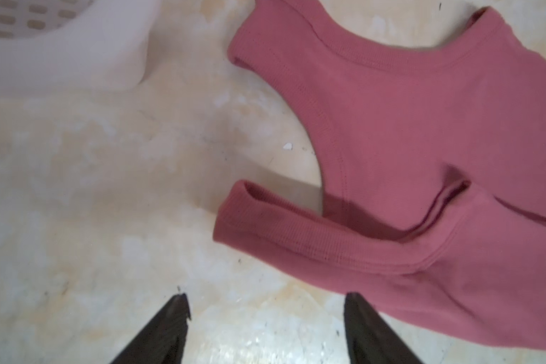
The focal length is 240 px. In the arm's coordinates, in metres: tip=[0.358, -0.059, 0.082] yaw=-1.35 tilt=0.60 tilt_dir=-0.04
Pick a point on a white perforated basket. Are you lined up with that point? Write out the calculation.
White perforated basket: at (32, 53)
Spot straight below the gripper: (244, 261)
Gap right in the image ~ -0.063 m
Gap up in the image ~ 0.074 m
Image right, in the arm's axes = (cos(yaw), sin(yaw)) = (cos(-1.35), sin(-1.35)) = (0.219, -0.976)
Image up, in the arm's axes = (-sin(yaw), cos(yaw)) = (0.976, 0.219)
Move = gap right * image right + gap up * image up = -0.063 * (0.219, -0.976) + 0.074 * (0.976, 0.219) = (0.058, 0.078) m
Target = tip + move = (0.358, -0.059) + (0.058, 0.078) = (0.416, 0.019) m
Length of the move = sqrt(0.058**2 + 0.078**2) = 0.097 m
Lined up (within 0.02 m)? 0.097 >= 0.02, so no
